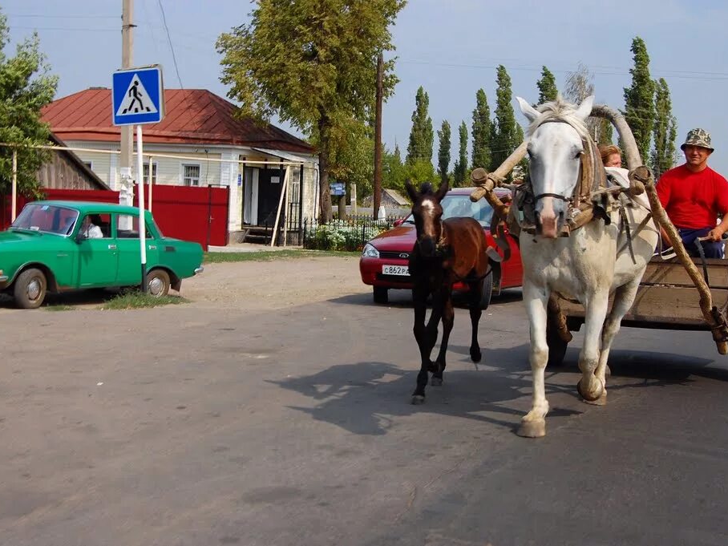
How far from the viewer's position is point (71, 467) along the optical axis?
5.62 metres

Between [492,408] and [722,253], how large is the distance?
3.27 m

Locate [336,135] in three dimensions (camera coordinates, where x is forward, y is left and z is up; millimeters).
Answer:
(36188, 1089, 5430)

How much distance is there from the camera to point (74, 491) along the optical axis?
5154 mm

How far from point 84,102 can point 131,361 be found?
3531 cm

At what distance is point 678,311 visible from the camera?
8.57 meters

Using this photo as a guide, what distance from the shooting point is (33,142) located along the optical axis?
2160cm

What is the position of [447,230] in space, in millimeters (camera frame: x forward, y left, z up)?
(8367, -763, 387)

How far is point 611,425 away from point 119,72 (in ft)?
33.0

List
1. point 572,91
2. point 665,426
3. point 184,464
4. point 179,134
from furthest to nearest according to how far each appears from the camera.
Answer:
point 572,91
point 179,134
point 665,426
point 184,464

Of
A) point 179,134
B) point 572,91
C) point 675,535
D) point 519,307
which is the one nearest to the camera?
point 675,535

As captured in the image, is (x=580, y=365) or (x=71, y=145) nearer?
(x=580, y=365)

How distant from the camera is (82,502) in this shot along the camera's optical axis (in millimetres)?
4958

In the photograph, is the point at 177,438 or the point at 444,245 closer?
the point at 177,438

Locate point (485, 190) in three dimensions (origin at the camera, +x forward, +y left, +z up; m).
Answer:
(6.52, -0.86, 0.59)

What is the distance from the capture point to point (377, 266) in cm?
1489

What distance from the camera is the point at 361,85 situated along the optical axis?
1510 inches

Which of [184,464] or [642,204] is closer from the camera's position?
[184,464]

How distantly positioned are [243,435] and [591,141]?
3.22m

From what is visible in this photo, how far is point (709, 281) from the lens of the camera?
28.1ft

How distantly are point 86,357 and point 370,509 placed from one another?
5.46 meters

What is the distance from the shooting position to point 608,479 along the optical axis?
217 inches

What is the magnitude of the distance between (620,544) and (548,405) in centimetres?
239
